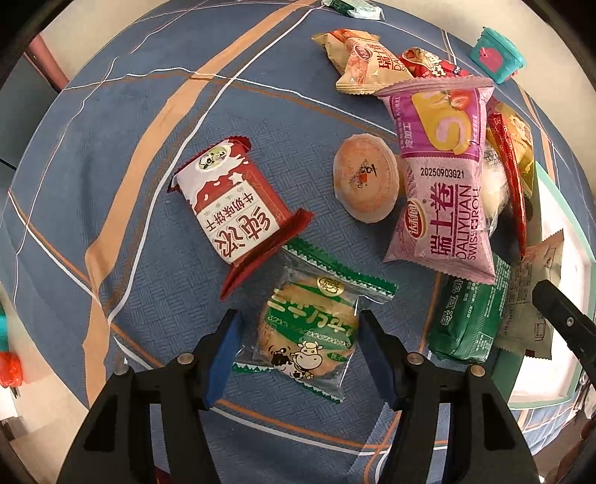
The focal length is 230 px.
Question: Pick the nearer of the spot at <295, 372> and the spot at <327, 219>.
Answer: the spot at <295, 372>

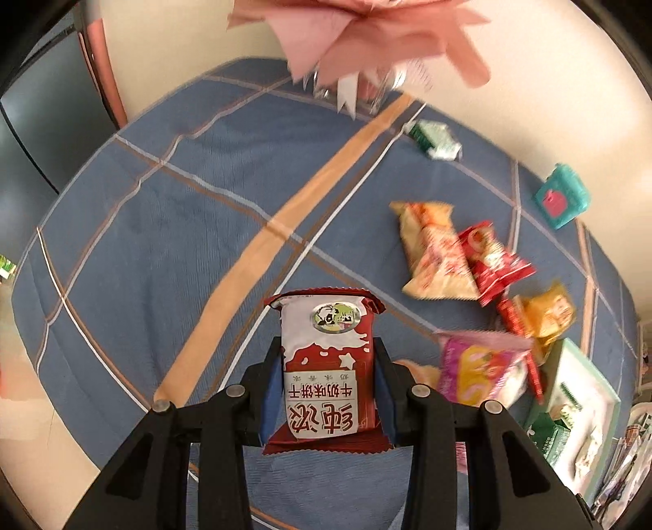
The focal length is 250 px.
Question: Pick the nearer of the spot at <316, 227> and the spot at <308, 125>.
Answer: the spot at <316, 227>

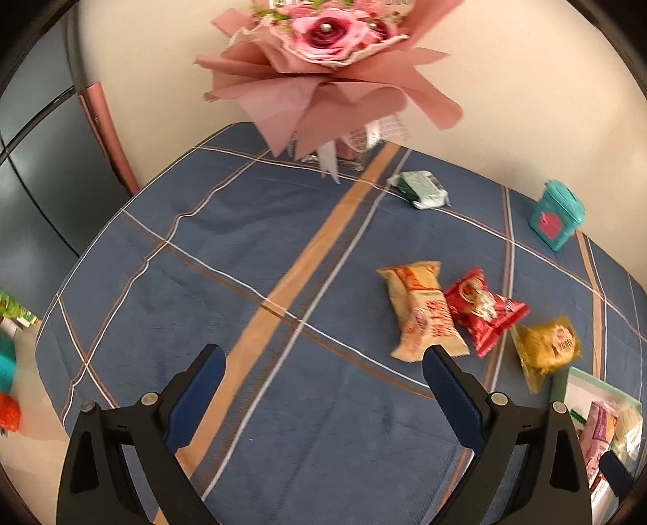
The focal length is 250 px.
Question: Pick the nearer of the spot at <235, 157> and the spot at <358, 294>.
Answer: the spot at <358, 294>

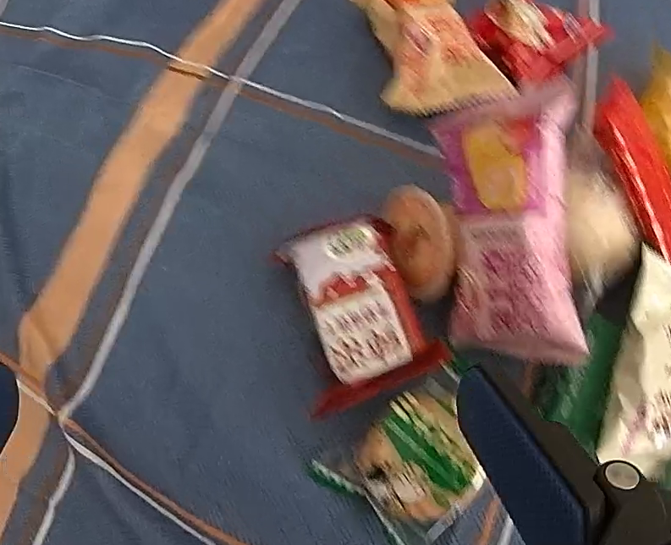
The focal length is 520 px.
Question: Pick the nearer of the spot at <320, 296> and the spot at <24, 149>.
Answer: the spot at <320, 296>

